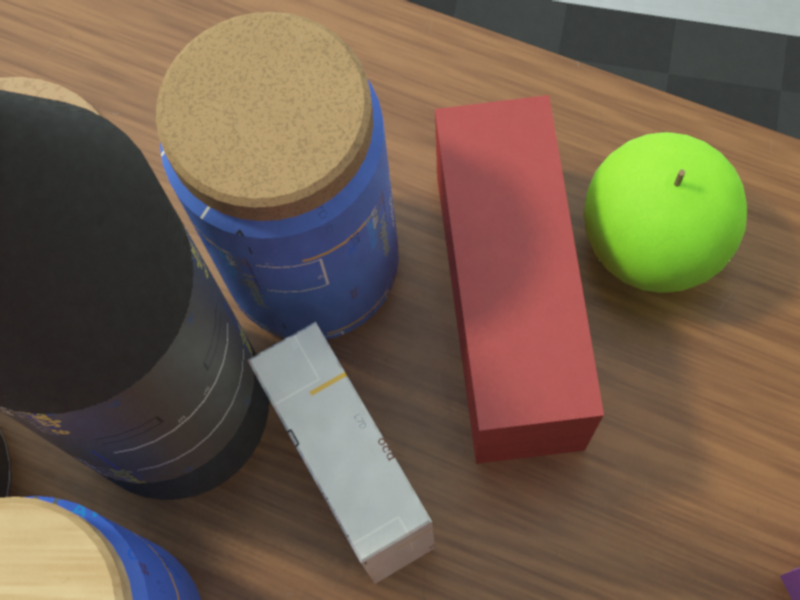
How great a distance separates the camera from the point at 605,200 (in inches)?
17.94

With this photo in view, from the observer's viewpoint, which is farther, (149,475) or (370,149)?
(149,475)

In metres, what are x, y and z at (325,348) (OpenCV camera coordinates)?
(-0.025, 0.016, 0.412)

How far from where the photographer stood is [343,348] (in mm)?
490

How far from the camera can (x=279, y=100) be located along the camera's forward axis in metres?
0.37

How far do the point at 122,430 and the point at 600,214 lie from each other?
19.6 cm

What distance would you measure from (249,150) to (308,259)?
4.9cm

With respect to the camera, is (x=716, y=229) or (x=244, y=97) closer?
(x=244, y=97)

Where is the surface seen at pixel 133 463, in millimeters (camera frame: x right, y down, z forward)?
(-87, 53, 402)

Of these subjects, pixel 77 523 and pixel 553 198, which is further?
pixel 553 198

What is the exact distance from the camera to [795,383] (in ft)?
1.57

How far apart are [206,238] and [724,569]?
22.6 centimetres

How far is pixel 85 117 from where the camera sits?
0.30m

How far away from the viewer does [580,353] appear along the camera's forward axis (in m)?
0.42

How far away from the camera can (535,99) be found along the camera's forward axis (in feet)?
1.48

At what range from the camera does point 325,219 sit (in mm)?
377

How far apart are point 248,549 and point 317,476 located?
84mm

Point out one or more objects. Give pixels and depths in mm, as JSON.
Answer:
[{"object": "block", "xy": [515, 281], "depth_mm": 430}, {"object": "box", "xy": [345, 452], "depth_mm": 401}]
